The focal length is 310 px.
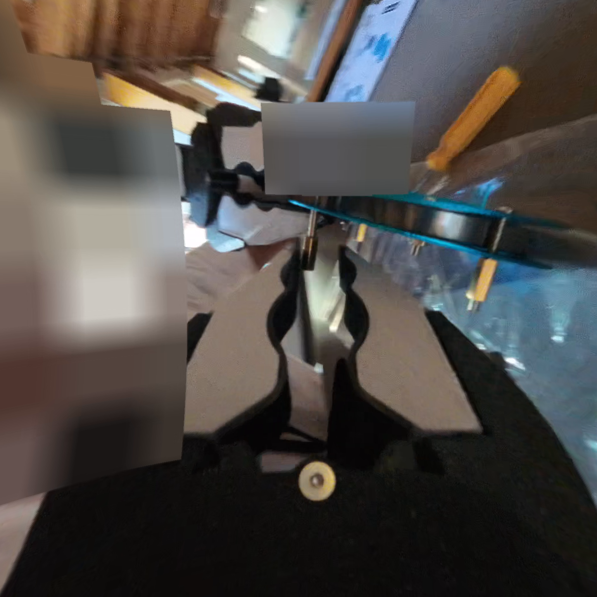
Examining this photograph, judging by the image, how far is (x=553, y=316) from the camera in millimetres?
130

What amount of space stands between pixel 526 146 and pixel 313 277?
0.974 feet

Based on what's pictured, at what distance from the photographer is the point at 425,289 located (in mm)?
213

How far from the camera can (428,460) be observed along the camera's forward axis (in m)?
0.06

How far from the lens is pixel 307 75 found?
1.25 meters

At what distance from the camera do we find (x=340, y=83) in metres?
0.63

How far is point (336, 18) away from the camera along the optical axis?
39.63 inches

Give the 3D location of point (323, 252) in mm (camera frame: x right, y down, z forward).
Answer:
(37, -66, 431)

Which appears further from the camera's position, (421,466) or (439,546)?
(421,466)

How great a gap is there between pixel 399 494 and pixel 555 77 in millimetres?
227

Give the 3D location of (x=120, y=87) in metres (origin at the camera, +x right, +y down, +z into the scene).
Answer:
(-2.285, -2.758, 4.080)

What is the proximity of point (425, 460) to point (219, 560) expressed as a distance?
42mm

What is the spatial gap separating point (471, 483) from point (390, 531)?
0.02 m

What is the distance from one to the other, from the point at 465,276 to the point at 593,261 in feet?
0.21

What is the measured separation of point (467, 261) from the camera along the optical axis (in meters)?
0.18

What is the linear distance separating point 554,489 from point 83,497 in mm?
81

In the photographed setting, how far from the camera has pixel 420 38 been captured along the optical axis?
33.6 centimetres

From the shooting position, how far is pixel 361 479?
5.3 cm

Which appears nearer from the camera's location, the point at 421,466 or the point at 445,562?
the point at 445,562

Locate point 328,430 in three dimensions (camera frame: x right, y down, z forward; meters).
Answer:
(0.028, 0.114, 0.278)
